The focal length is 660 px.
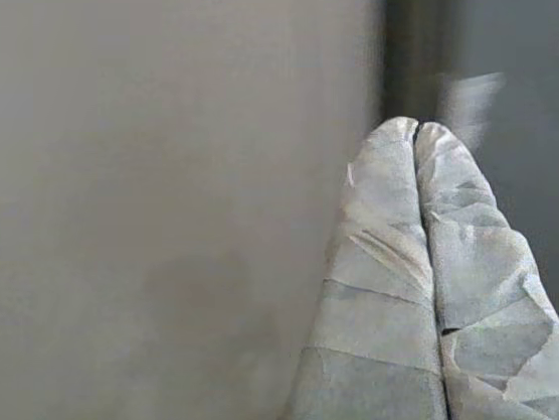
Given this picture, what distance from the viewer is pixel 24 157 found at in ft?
1.217

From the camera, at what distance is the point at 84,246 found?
435mm

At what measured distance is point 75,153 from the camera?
0.389 meters

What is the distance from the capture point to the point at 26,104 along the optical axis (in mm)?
352

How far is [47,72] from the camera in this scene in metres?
0.345

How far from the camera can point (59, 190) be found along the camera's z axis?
1.304 feet

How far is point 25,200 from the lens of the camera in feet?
1.269

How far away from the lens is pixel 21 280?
418 mm
